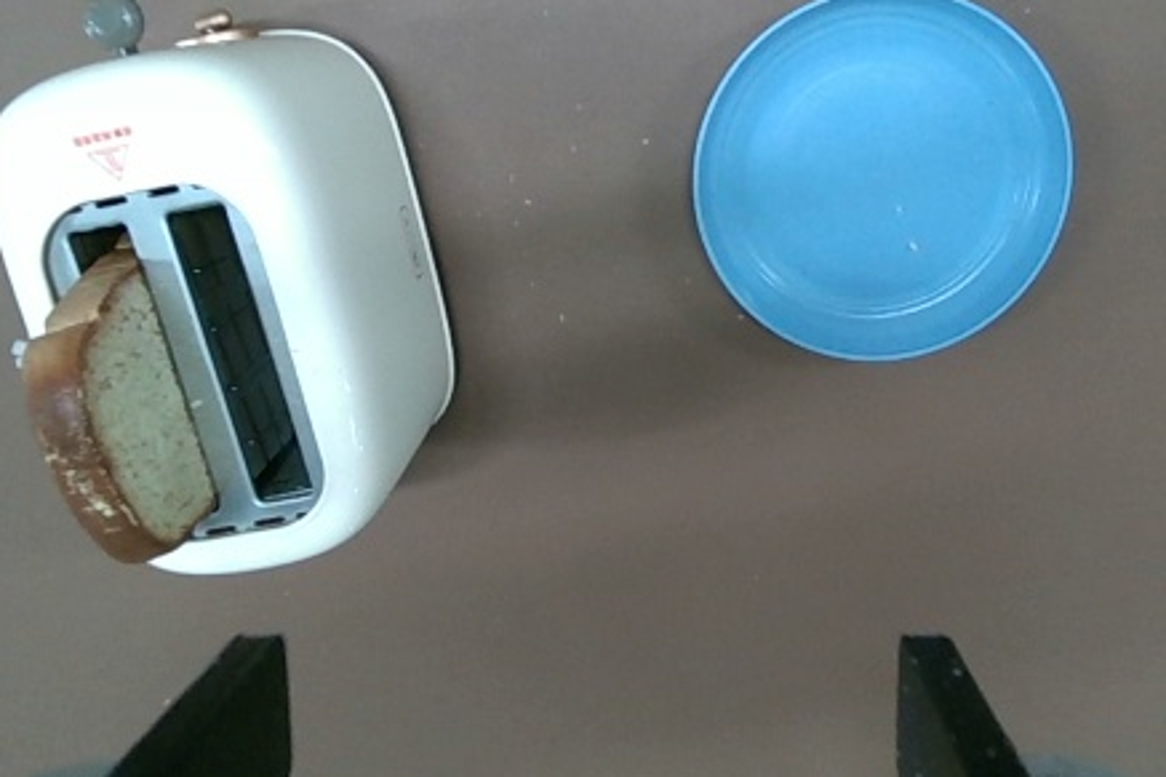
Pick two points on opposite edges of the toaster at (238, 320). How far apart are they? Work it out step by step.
Physical size ~ 21.8 cm
Edge pixels: (158, 51), (309, 557)
Size in the image = sqrt((309 - 158)**2 + (557 - 51)**2) = 528 px
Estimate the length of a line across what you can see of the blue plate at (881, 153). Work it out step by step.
Physical size ~ 19.7 cm
Edge pixels: (695, 172), (1071, 172)
Size in the image = 1071 - 695 = 376 px
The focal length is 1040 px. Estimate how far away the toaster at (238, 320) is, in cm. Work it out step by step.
Distance = focal length * physical size / size in the image = 1040 * 21.8 / 528 = 42.9 cm
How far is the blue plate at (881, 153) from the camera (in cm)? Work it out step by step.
Distance = focal length * physical size / size in the image = 1040 * 19.7 / 376 = 54.5 cm
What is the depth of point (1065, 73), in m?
0.547
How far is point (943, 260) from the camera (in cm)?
56.4
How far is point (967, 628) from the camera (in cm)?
63.2
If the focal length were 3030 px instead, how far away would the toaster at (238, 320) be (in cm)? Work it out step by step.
Distance = focal length * physical size / size in the image = 3030 * 21.8 / 528 = 125.1 cm
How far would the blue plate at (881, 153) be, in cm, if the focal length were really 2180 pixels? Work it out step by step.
Distance = focal length * physical size / size in the image = 2180 * 19.7 / 376 = 114.2 cm
